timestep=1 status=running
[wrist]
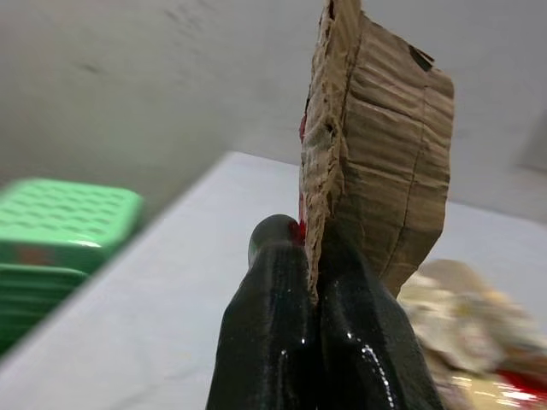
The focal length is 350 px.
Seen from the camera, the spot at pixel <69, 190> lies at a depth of 79.2 cm.
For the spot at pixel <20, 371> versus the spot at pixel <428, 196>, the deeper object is the spot at pixel <20, 371>.
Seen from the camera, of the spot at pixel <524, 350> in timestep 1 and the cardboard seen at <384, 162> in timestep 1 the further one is the spot at pixel <524, 350> in timestep 1.
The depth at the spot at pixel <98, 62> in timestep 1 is 81.9 cm.
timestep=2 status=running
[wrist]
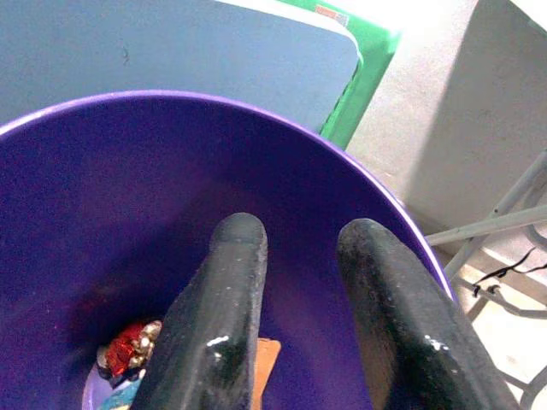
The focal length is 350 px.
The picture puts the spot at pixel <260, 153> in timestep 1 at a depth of 86.8 cm.
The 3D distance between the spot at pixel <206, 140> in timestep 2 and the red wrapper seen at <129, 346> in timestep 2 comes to 25.5 cm.
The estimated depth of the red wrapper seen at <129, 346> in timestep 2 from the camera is 37.6 cm.
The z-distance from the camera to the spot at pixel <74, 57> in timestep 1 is 81.8 cm.
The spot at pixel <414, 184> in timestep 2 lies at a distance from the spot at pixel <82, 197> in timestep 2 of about 103.7 cm.
